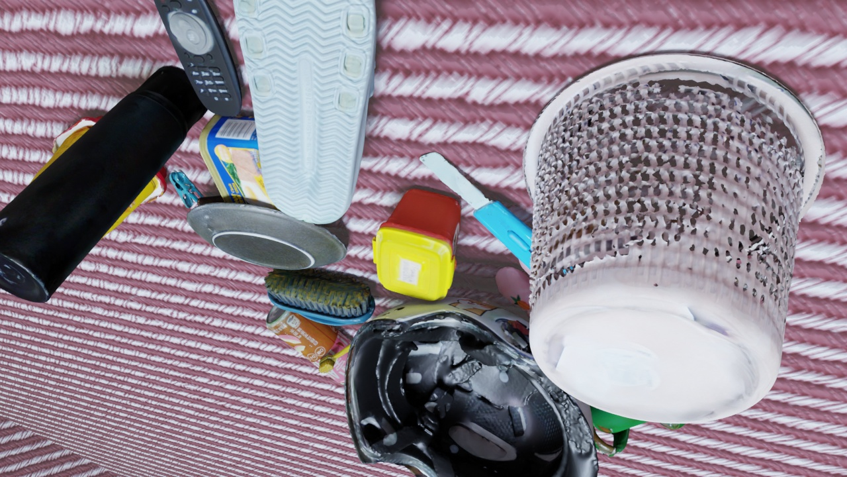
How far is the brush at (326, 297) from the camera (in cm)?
76.3
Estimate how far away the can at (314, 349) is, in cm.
84.3
